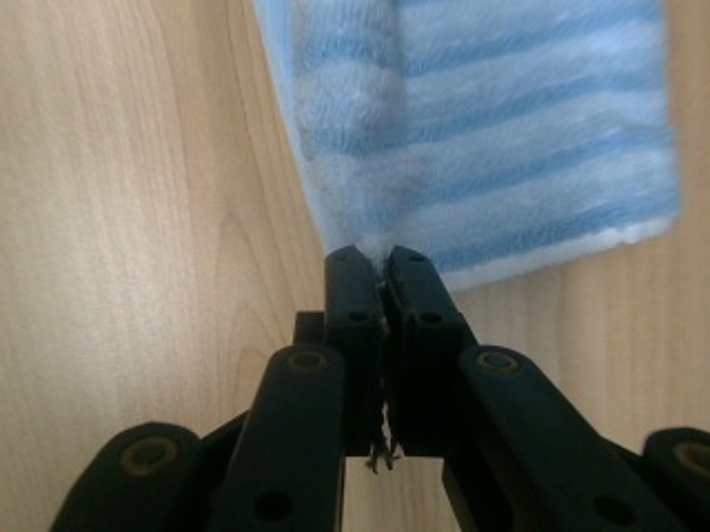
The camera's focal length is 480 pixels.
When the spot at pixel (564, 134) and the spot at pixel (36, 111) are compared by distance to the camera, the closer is the spot at pixel (36, 111).
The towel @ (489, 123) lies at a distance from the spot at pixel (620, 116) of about 5 centimetres.
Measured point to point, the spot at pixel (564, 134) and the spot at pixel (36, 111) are 17 centimetres apart.
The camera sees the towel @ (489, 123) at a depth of 16 centimetres.
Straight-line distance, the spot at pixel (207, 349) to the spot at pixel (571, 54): 16 centimetres.
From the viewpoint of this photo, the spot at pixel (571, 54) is 16 centimetres away.
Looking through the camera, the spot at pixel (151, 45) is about 14 centimetres away.
